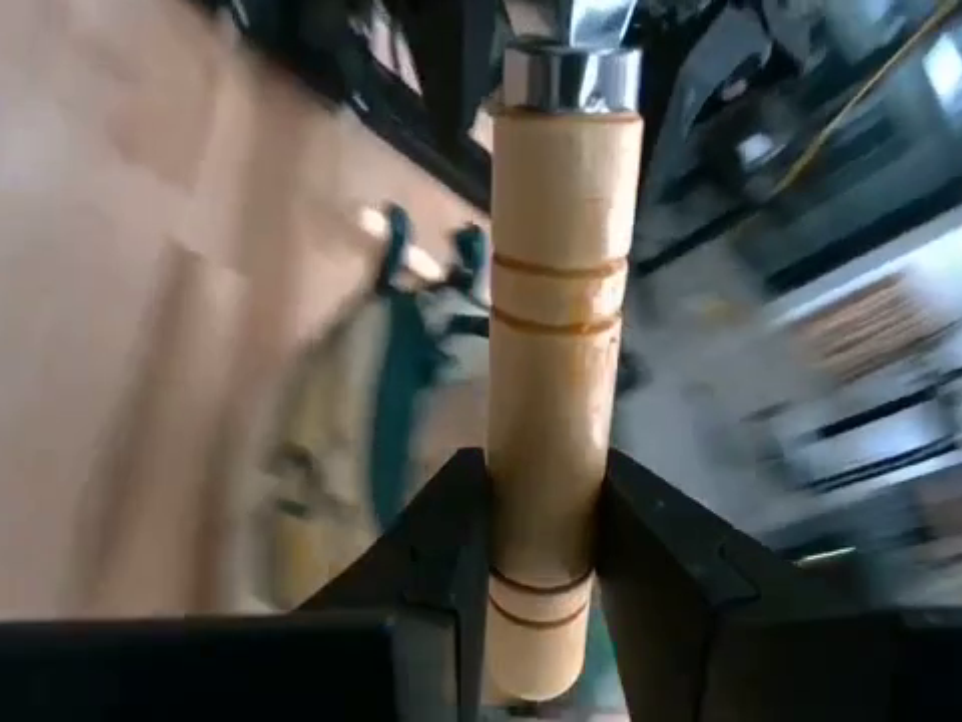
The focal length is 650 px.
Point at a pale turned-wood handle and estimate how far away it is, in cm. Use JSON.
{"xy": [564, 189], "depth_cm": 7.4}
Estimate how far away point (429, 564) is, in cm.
6.7
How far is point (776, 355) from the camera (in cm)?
430.8
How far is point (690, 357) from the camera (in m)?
3.445
